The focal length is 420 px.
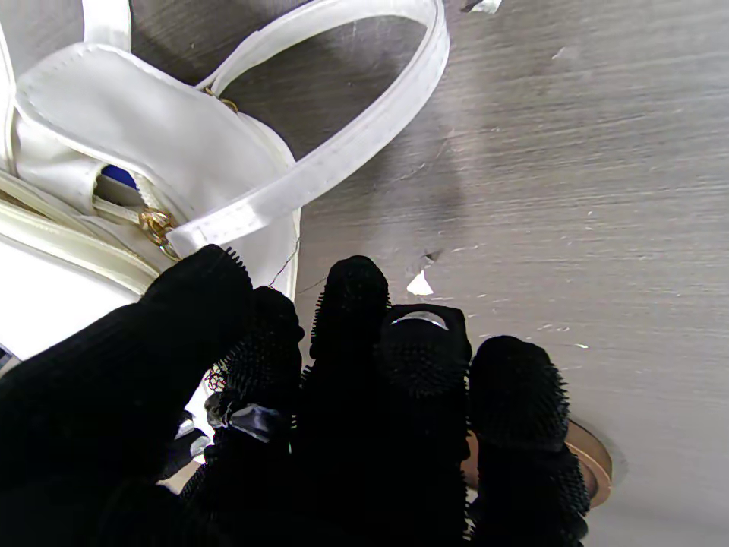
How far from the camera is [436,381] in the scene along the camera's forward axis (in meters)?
0.092

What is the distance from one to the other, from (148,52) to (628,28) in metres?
0.169

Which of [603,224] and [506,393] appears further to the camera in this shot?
[603,224]

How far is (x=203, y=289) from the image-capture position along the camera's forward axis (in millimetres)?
77

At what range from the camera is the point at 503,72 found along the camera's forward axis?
0.442 ft

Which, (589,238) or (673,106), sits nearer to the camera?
(673,106)

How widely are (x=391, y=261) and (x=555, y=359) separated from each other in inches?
3.70

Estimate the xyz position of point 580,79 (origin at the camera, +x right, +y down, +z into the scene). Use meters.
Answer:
(0.061, -0.055, 0.130)

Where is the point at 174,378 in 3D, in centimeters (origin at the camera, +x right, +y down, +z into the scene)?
(-3.3, 1.8, 6.7)

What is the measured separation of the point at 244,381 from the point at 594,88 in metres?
0.127

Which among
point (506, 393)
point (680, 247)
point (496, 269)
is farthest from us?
point (496, 269)

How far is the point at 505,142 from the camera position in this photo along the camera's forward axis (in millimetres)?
150

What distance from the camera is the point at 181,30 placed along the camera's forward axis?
0.515 ft

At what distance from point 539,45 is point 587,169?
0.141 ft

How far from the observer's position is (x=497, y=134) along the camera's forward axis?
0.487 ft

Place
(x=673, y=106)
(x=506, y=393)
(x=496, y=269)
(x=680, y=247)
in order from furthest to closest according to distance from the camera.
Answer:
(x=496, y=269), (x=680, y=247), (x=673, y=106), (x=506, y=393)

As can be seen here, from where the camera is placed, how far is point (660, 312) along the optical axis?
17.7 centimetres

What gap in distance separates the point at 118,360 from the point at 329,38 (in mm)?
127

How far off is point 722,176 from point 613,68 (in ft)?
0.153

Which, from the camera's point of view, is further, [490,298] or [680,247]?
[490,298]

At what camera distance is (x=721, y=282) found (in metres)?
0.160

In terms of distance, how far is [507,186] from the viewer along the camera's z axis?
0.161m

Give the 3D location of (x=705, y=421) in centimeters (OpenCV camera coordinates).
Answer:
(15.6, 6.9, 21.1)
